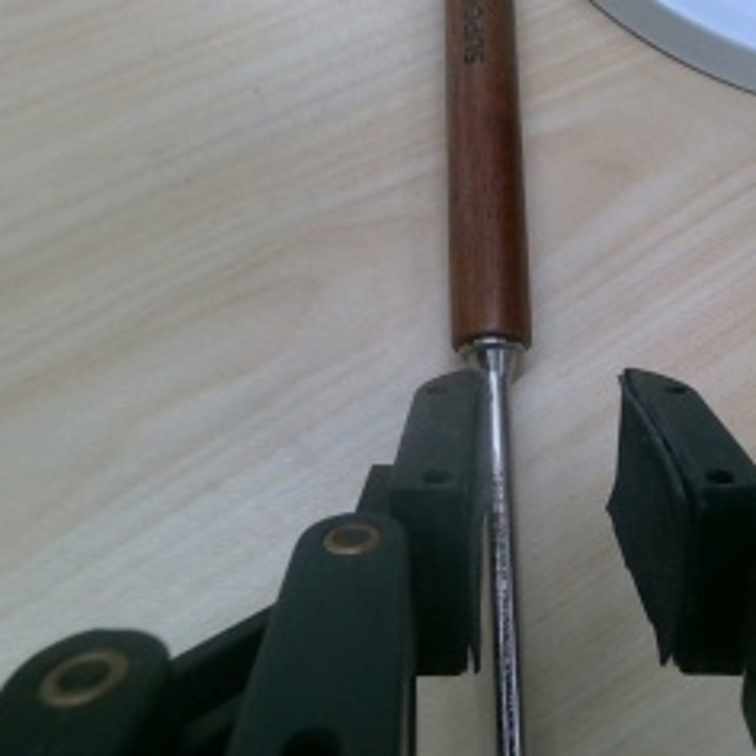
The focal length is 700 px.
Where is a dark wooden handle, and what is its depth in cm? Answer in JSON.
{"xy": [491, 283], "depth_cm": 14.8}
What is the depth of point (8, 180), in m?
0.163
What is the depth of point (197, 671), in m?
0.064
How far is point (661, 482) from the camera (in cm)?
8.2
